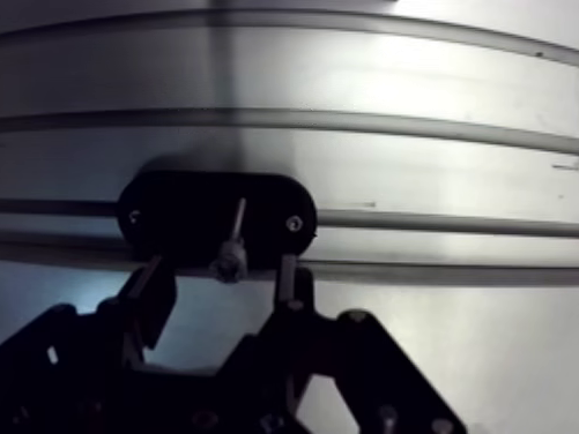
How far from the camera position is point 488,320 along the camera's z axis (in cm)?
23.3

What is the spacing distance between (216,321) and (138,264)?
53mm

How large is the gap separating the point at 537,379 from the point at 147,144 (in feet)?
0.918

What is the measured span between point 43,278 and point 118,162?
86 millimetres

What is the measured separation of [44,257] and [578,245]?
0.320m

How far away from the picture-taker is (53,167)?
0.224m

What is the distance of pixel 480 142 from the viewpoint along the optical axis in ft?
0.697

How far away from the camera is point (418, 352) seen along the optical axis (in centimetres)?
24.2

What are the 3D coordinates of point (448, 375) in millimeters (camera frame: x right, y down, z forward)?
(97, 97, 247)

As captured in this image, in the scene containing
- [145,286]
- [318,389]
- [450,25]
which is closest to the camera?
[145,286]

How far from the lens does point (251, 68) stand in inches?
8.05

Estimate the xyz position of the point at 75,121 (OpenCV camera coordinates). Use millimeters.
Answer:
(-116, -52, 217)

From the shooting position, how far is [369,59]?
0.201 meters

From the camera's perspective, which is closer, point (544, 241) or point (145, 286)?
point (145, 286)

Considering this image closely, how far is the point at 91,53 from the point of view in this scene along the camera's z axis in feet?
0.667

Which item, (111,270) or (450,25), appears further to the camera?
(111,270)

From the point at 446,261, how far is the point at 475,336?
51mm

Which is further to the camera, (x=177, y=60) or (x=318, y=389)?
(x=318, y=389)

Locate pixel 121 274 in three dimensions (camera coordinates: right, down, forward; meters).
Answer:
(-0.091, 0.031, 0.227)

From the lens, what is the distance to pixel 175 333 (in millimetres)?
242

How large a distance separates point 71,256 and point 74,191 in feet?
0.126

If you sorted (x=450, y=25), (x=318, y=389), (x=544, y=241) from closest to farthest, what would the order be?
1. (x=450, y=25)
2. (x=544, y=241)
3. (x=318, y=389)

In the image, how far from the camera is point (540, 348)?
238mm
